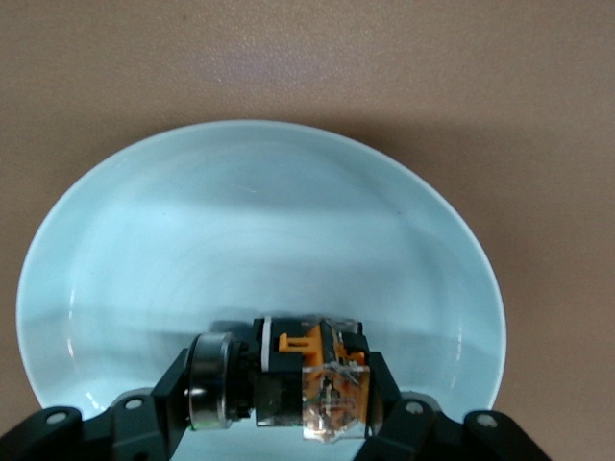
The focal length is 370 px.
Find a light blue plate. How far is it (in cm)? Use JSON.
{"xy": [208, 226], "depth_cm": 14.4}
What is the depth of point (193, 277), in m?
0.15
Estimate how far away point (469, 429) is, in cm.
10.1
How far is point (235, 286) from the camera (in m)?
0.15
